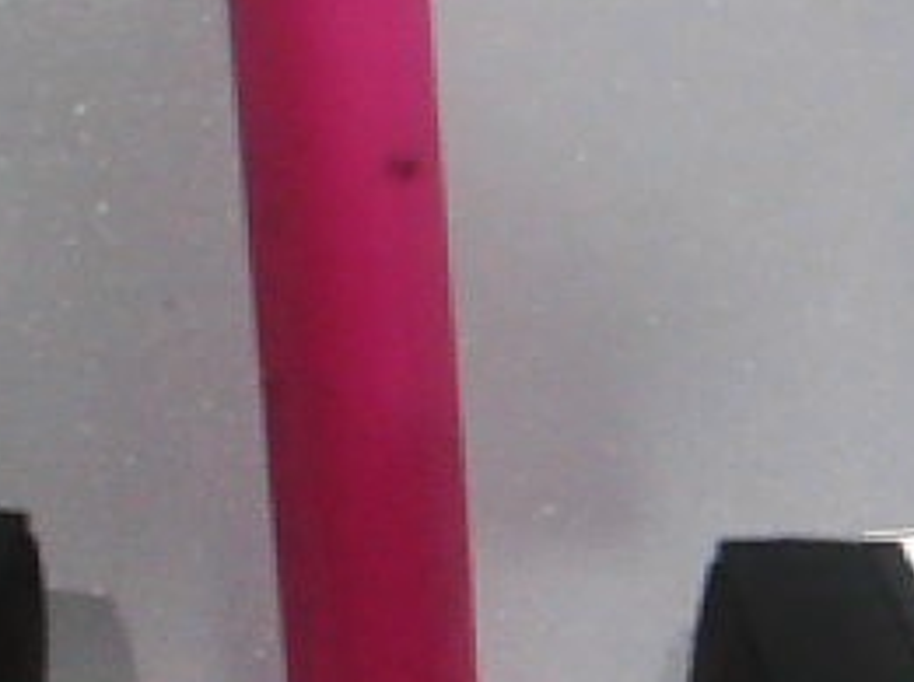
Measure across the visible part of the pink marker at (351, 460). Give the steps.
Real span ≈ 1.4 cm
Opposite edges: (270, 467), (459, 453)
Span in the image = √((459 - 270)² + (467 - 453)²) = 190 px
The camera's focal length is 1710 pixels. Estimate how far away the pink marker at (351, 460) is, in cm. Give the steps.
Distance from the camera = focal length · real span / span in the image = 1710 · 1.4 / 190 = 12.6 cm
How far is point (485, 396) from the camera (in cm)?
14.4
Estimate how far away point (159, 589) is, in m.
0.143
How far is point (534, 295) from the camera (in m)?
0.143
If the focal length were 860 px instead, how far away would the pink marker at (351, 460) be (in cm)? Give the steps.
Distance from the camera = focal length · real span / span in the image = 860 · 1.4 / 190 = 6.3 cm
